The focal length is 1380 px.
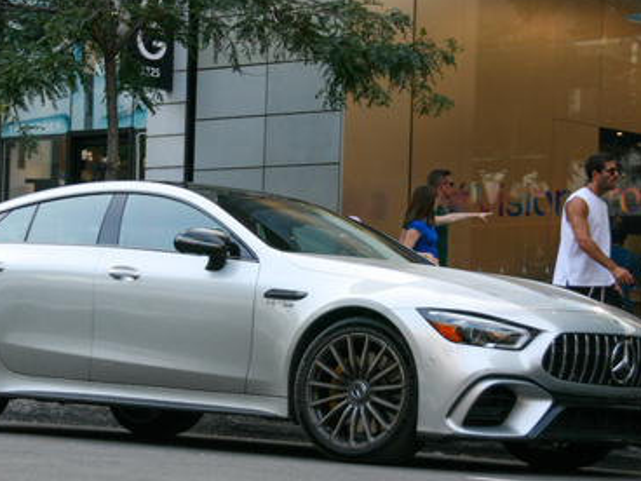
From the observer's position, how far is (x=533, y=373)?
6568mm

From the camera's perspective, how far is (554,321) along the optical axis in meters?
6.71

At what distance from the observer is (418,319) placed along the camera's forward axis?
22.2 feet

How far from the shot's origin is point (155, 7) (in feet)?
40.3

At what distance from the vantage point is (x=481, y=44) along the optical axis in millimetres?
15276

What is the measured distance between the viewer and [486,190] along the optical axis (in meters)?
15.1

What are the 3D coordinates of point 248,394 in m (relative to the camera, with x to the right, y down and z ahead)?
(-0.38, 0.82, 7.30)

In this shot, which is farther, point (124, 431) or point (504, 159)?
point (504, 159)

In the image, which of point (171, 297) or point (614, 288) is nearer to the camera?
point (171, 297)

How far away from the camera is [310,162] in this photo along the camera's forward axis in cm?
1595

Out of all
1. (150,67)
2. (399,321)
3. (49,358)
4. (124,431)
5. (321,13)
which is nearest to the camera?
(399,321)

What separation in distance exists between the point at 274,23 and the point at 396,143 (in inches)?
136

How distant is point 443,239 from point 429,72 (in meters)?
1.64

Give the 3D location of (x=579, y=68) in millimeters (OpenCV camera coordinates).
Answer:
(2740, -1820, 14813)

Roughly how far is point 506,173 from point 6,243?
7.71 metres

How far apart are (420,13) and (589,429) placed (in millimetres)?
9429

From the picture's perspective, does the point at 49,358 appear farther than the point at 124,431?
No

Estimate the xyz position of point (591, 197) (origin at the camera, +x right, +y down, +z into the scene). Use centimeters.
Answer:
(189, -30, 977)

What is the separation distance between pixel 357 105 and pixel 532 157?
1.98 meters

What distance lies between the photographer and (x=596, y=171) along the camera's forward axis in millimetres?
9868

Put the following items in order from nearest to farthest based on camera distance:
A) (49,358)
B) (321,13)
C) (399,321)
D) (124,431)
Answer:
(399,321), (49,358), (124,431), (321,13)

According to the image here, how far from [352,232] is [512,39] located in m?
7.60

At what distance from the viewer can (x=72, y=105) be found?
18.1 metres
